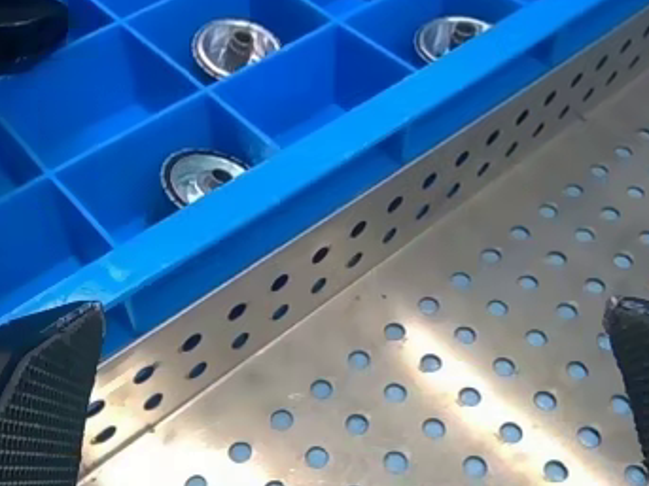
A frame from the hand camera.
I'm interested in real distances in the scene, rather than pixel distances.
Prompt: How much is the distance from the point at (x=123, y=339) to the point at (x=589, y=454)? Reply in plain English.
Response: The actual distance between the point at (x=123, y=339) and the point at (x=589, y=454) is close to 5.4in.

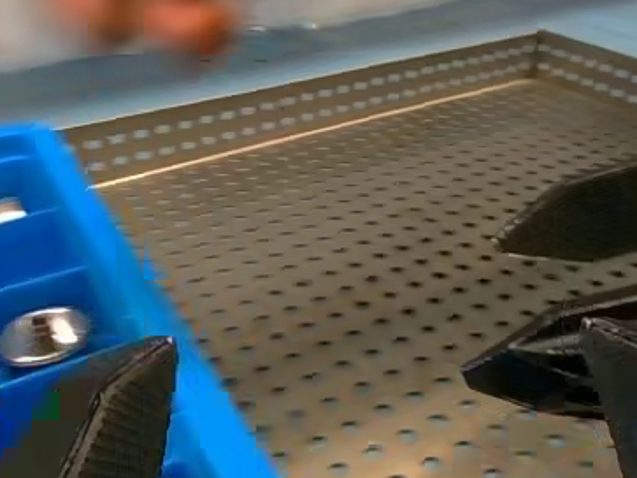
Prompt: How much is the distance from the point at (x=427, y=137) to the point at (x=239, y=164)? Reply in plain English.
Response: The actual distance between the point at (x=427, y=137) and the point at (x=239, y=164) is close to 5.3in.

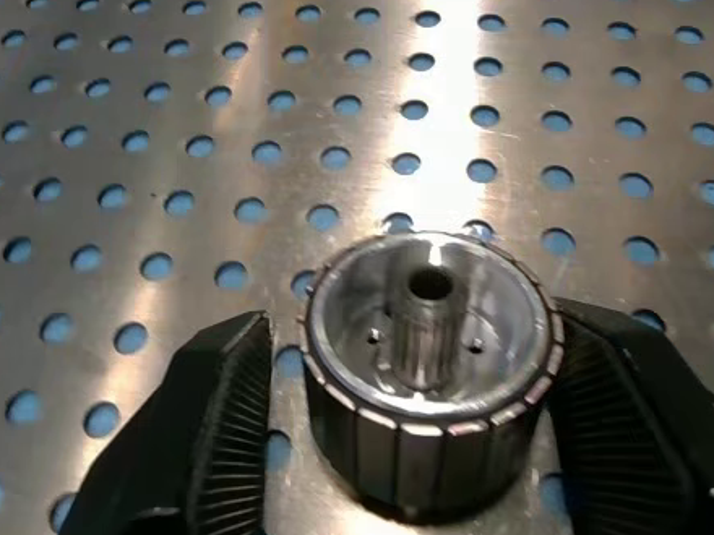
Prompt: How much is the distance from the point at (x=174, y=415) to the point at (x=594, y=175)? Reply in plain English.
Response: The actual distance between the point at (x=174, y=415) and the point at (x=594, y=175) is close to 4.0in.

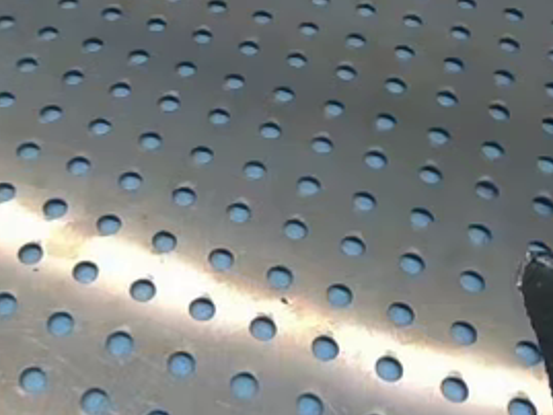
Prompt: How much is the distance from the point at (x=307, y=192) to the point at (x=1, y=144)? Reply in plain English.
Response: The actual distance between the point at (x=307, y=192) and the point at (x=1, y=144) is close to 3.7in.

